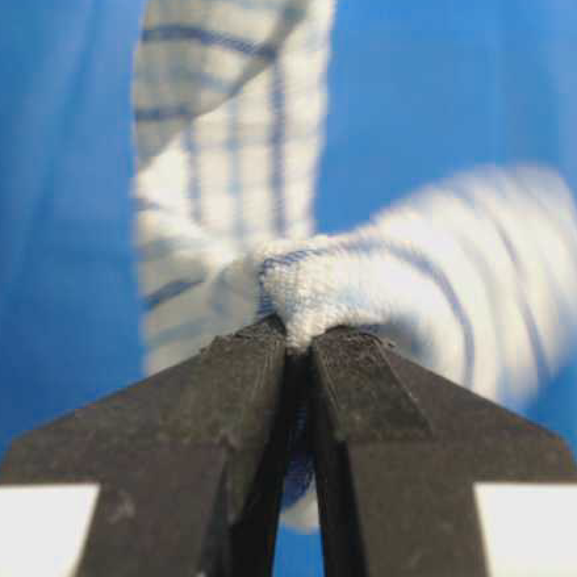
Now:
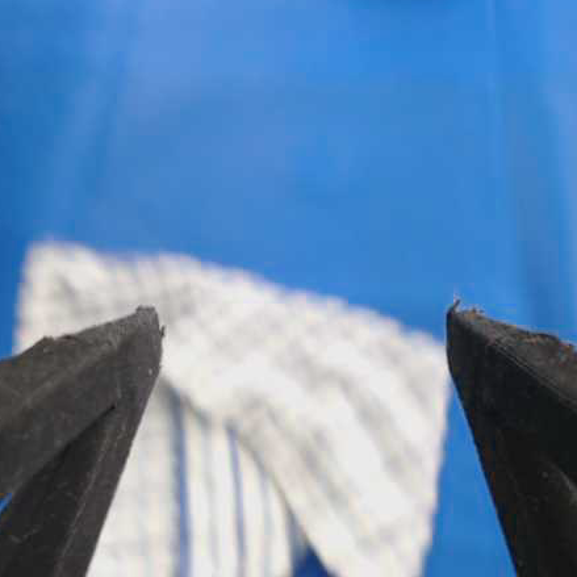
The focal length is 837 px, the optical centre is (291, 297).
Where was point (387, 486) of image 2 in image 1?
hidden
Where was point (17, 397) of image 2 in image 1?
on the gripper
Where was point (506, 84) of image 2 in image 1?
[504, 46]
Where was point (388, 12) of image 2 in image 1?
out of view
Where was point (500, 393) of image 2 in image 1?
on the gripper
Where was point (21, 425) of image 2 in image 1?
on the gripper
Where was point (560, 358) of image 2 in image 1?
on the gripper
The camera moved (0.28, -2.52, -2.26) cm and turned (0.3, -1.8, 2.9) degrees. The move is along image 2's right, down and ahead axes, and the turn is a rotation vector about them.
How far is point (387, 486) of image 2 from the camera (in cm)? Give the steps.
Match in image 1: hidden, so can't triangulate
Depth ≈ 42.0 cm
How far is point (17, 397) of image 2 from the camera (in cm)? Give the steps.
Match in image 1: it moves with the camera, so can't triangulate
Depth ≈ 10.9 cm
